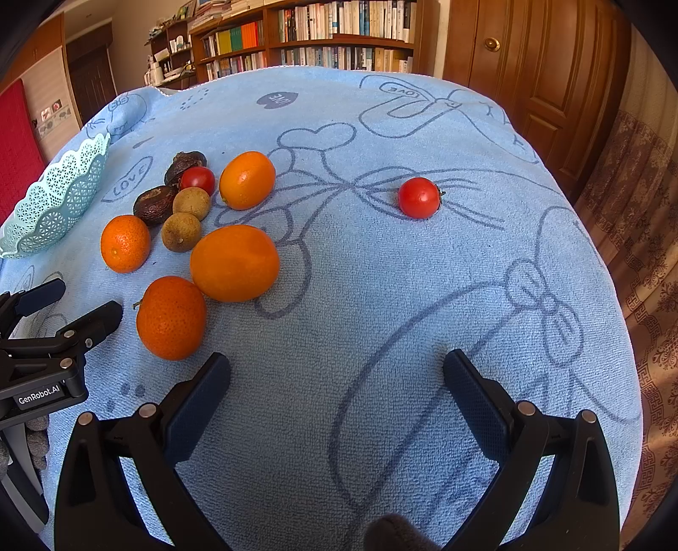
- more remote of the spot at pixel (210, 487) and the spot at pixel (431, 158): spot at pixel (431, 158)
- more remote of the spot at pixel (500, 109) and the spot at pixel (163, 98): spot at pixel (163, 98)
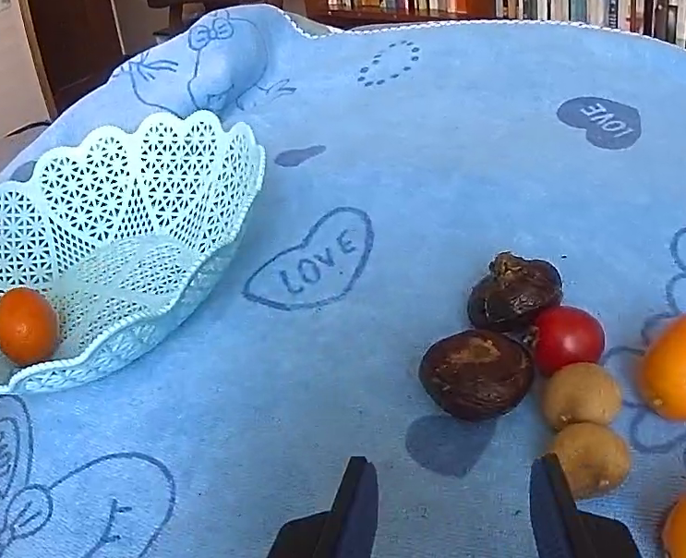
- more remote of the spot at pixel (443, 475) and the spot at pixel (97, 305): spot at pixel (97, 305)
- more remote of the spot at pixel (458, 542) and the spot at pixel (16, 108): spot at pixel (16, 108)
